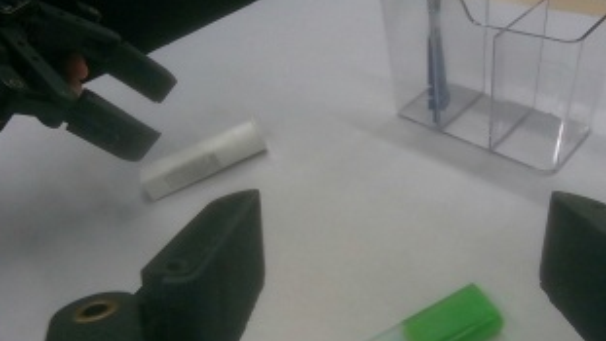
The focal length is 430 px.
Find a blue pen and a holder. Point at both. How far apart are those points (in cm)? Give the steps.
Blue pen: pixel (437, 80), depth ~ 27.4 cm
Holder: pixel (499, 32), depth ~ 22.0 cm
Offset in the image plane ~ 2.6 cm
Depth offset = 27.4 - 22.0 = 5.4 cm
Straight-line distance = sqrt(offset in the image plane**2 + depth offset**2) = sqrt(2.6**2 + 5.4**2) = 6.0 cm
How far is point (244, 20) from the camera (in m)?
0.523
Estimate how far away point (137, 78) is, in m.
0.298
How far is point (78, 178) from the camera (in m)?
0.336
